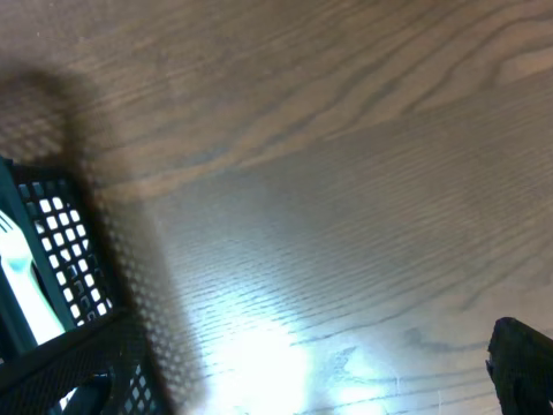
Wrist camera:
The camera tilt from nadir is 10 deg.
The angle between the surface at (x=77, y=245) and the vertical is 8 deg.
